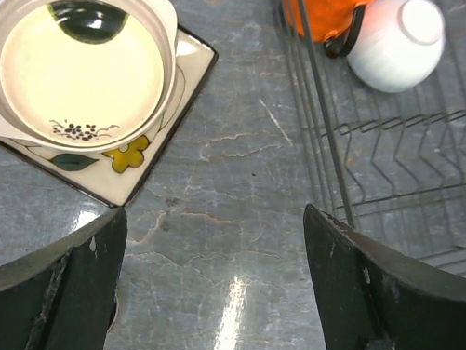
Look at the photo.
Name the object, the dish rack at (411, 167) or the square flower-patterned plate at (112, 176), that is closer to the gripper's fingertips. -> the square flower-patterned plate
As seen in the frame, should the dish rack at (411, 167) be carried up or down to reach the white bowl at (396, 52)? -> up
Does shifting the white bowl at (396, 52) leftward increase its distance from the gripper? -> no
